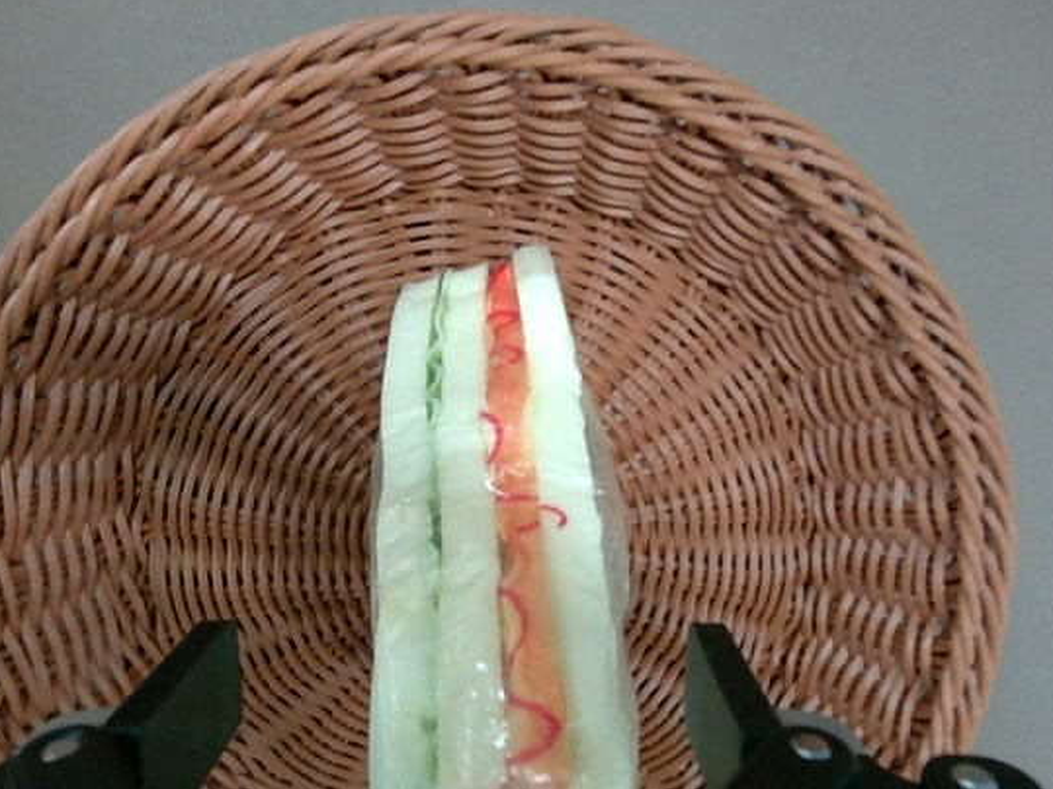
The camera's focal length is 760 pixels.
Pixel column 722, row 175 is 0.045 metres above the table.
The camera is 0.252 metres above the table.
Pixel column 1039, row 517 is 0.000 metres above the table.
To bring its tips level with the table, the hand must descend 0.093 metres.
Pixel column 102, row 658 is 0.024 metres above the table.
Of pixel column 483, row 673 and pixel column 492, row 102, pixel column 492, row 102 is lower.
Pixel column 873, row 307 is 0.053 metres above the table.
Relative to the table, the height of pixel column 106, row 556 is 0.017 metres.
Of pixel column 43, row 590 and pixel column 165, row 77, pixel column 165, row 77 is lower.
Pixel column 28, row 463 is 0.038 metres above the table.
